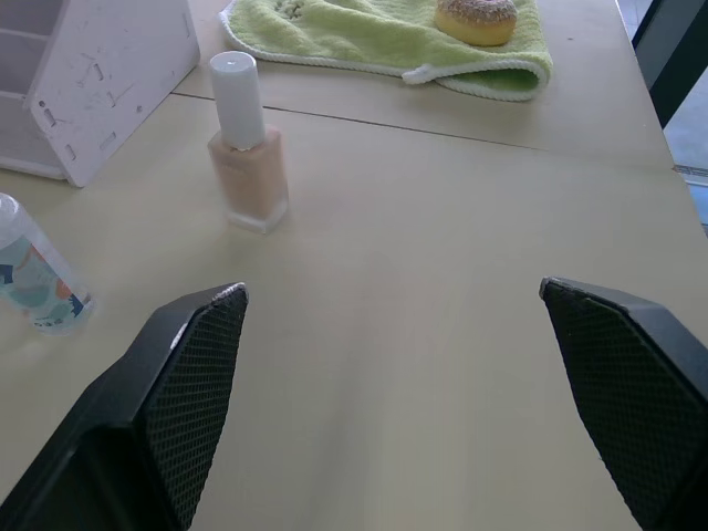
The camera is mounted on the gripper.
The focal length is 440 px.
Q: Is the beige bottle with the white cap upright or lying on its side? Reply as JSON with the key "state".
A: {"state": "upright"}
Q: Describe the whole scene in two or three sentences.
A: Two black gripper jaws with textured inner faces frame a mostly clear, cream-coloured table. A white box-like object and a clear bottle with a colourful label are on the left, with a beige bottle with a white cap nearby. At the back, a round, doughnut-like item sits on a light green cloth with a white edge.
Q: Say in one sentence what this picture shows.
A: A robot gripper's two black jaws reach over a pale tabletop holding a few small items, including a beige bottle with a white cap and a green cloth.
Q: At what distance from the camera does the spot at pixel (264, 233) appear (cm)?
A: 28.4cm.
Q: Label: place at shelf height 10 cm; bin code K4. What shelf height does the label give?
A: The label gives a shelf height of 10 cm.
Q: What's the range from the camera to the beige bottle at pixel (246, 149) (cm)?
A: 24.2cm.
